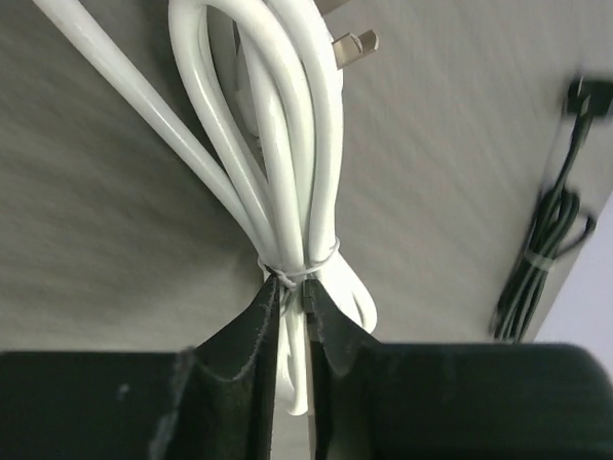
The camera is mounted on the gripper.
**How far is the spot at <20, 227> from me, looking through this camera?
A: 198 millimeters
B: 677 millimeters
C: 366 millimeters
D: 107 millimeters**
D: 107 millimeters

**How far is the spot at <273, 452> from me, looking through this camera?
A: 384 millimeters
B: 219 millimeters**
B: 219 millimeters

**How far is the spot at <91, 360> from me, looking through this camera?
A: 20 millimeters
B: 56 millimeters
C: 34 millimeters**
C: 34 millimeters

